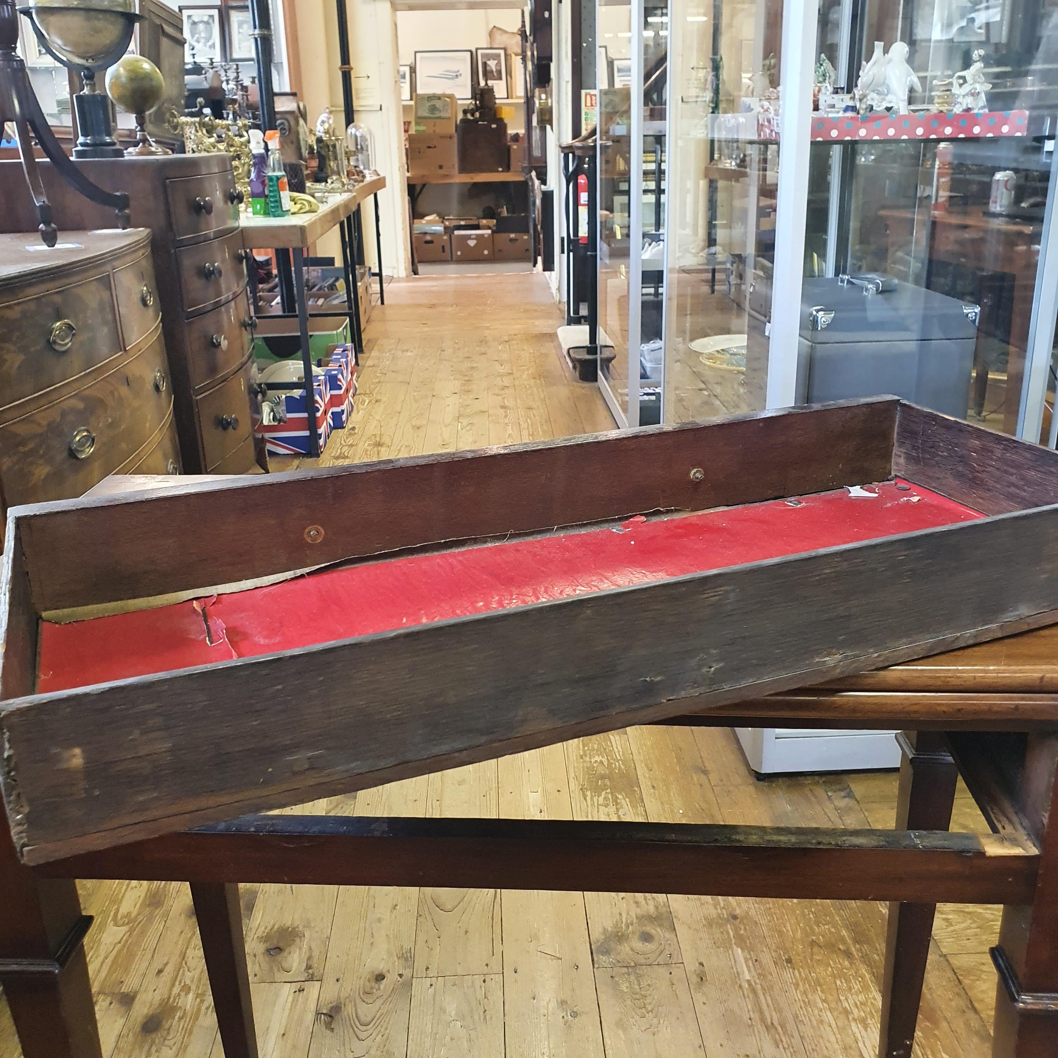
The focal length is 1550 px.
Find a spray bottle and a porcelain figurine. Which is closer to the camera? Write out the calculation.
Spray bottle: at (258, 175), depth: about 488.7 cm
Porcelain figurine: at (899, 78), depth: about 301.7 cm
Depths: 301.7 < 488.7
Answer: porcelain figurine
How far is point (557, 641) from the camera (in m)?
1.736
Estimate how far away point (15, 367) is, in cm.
263.6
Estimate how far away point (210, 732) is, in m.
1.675
